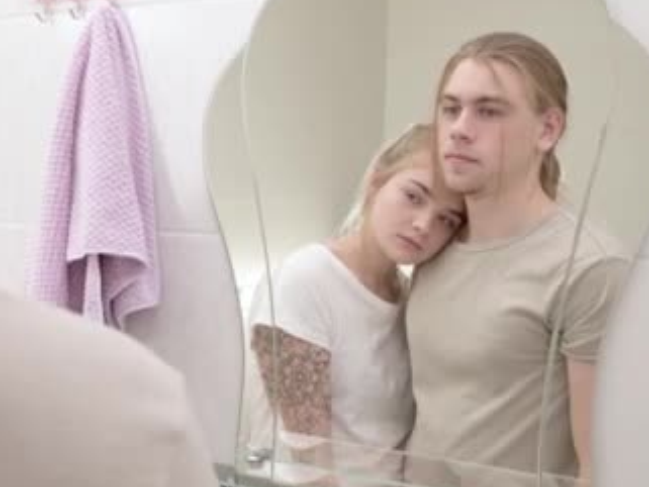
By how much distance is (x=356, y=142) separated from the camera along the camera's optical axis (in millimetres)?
1189

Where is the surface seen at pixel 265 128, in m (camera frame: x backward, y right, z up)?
(-1.25, -0.08, 0.15)

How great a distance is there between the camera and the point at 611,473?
1.08 m

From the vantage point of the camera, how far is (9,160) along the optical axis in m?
1.43

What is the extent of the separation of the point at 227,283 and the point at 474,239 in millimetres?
356

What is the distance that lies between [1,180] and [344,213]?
59cm

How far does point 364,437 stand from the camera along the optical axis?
1207mm

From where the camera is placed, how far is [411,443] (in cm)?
118

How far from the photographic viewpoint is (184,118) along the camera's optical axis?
4.28 ft

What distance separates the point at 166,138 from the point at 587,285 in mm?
605

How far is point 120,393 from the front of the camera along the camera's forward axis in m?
0.43

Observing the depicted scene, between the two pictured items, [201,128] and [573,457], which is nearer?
[573,457]

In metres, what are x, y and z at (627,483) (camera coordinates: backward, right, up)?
(-1.08, 0.34, -0.27)

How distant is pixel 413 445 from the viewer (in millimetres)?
1177

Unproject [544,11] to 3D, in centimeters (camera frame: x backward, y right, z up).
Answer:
(-109, 25, 26)

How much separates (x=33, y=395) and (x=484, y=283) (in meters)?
0.79

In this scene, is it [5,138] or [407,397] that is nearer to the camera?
[407,397]

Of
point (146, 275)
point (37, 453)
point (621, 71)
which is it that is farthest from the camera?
point (146, 275)

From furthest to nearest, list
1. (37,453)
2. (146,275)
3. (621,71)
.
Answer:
1. (146,275)
2. (621,71)
3. (37,453)

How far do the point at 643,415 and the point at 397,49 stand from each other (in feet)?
1.68

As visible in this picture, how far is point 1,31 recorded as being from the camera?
56.2 inches

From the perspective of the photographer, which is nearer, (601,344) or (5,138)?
(601,344)

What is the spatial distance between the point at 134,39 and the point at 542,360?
708mm
